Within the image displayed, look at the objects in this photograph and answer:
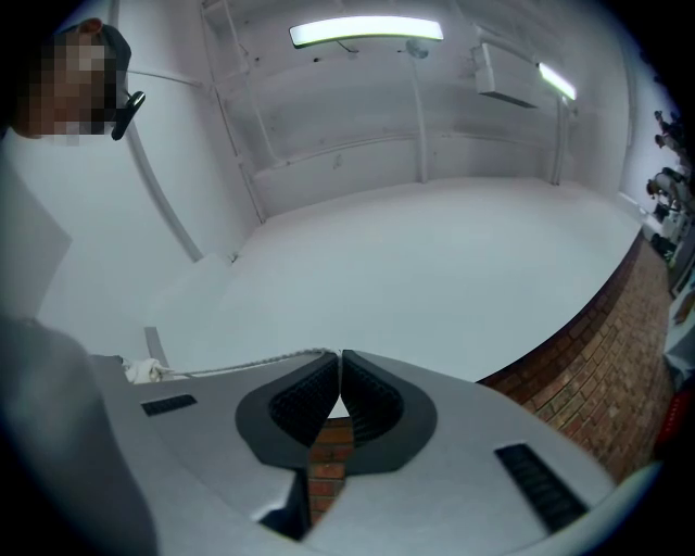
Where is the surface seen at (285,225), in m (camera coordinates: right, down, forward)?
(-0.516, -0.403, 1.351)

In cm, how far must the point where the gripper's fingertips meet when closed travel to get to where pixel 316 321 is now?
48.1

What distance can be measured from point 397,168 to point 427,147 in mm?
385

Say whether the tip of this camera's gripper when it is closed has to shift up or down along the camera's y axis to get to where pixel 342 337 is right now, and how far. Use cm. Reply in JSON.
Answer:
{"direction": "down", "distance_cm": 15.4}

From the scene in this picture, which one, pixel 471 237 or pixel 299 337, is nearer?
pixel 299 337

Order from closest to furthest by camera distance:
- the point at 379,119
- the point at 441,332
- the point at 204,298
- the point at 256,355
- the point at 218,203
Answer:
the point at 441,332
the point at 256,355
the point at 204,298
the point at 218,203
the point at 379,119

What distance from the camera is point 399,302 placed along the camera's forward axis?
547mm

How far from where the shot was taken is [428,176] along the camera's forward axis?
148.3cm

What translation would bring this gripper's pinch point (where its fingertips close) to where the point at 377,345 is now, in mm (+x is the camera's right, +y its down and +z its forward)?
(103, 164, 344)

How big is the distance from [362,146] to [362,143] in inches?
1.09

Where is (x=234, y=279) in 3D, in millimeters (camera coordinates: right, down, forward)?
(-676, 49, 894)

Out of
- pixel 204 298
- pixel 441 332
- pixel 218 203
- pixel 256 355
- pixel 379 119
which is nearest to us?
pixel 441 332

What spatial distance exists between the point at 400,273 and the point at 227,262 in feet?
3.644

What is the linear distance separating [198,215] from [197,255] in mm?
253

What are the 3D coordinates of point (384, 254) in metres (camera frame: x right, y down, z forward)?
(0.190, -0.081, 0.758)

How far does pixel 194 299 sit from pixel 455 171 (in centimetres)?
244.4

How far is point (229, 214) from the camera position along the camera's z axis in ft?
3.613

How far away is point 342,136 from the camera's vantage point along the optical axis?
139.4cm

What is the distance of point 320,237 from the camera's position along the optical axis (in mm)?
1025

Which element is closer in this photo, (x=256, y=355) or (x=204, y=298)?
(x=256, y=355)

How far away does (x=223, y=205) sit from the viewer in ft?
3.385

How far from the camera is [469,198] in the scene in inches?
41.55

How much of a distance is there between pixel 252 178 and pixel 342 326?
168.7cm

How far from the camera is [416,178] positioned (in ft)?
4.920

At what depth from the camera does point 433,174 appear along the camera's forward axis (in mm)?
1463

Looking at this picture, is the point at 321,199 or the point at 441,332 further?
the point at 321,199

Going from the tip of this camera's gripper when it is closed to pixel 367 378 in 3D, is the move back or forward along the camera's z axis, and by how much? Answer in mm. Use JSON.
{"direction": "back", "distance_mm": 30}
